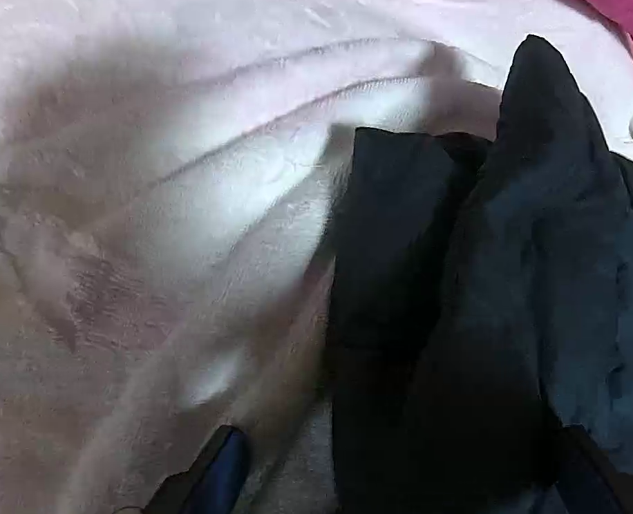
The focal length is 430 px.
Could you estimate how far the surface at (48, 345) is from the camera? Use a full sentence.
The surface at (48, 345) lies at roughly 4.3 in from the camera.
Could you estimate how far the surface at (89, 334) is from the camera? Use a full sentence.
The surface at (89, 334) lies at roughly 4.5 in from the camera.
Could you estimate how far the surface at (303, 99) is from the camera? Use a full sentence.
The surface at (303, 99) lies at roughly 7.1 in from the camera.
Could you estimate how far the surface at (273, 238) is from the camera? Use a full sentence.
The surface at (273, 238) lies at roughly 5.7 in from the camera.
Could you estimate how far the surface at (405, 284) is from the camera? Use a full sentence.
The surface at (405, 284) lies at roughly 5.1 in from the camera.
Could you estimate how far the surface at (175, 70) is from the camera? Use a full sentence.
The surface at (175, 70) lies at roughly 6.5 in from the camera.
